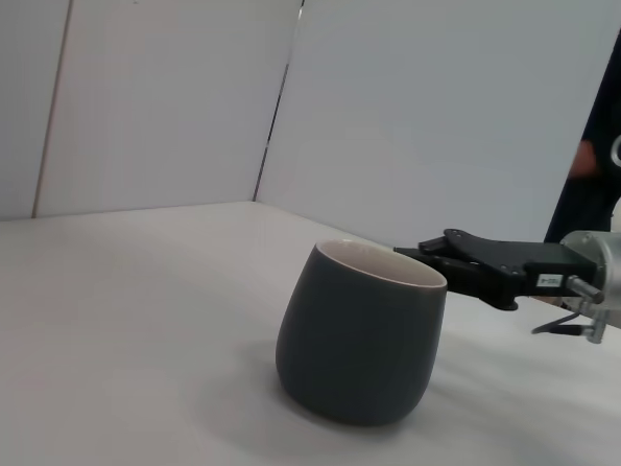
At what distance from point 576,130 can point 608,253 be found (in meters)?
0.374

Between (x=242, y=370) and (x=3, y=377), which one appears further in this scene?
(x=242, y=370)

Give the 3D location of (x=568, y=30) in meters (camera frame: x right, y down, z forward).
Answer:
(0.297, -0.233, 0.747)

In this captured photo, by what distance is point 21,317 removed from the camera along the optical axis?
38.3 centimetres

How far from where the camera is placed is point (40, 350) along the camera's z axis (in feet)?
1.144

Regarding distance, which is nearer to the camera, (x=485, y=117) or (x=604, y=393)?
(x=604, y=393)

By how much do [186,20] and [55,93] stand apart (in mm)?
180

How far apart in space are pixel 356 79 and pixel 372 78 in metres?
0.023

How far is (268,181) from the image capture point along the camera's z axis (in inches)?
37.04

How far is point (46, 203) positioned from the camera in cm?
58.1

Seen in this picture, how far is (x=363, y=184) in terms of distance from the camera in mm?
875

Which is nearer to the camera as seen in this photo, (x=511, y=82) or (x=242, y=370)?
(x=242, y=370)

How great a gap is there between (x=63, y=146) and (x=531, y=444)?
45.2 cm

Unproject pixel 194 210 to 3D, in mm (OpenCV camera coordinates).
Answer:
(-144, -28, 788)

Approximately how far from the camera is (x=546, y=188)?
2.530ft

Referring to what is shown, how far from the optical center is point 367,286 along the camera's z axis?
0.346 metres

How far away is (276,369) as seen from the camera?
15.83 inches

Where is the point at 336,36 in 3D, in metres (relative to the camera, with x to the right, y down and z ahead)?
(0.035, -0.269, 0.875)

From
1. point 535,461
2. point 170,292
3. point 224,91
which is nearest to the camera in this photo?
point 535,461

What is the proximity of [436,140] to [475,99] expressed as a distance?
0.222ft

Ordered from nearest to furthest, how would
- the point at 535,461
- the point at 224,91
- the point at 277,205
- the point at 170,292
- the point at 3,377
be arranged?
the point at 3,377
the point at 535,461
the point at 170,292
the point at 224,91
the point at 277,205

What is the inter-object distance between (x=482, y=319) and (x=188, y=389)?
380 mm

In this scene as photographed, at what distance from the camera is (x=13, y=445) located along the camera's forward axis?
10.44 inches
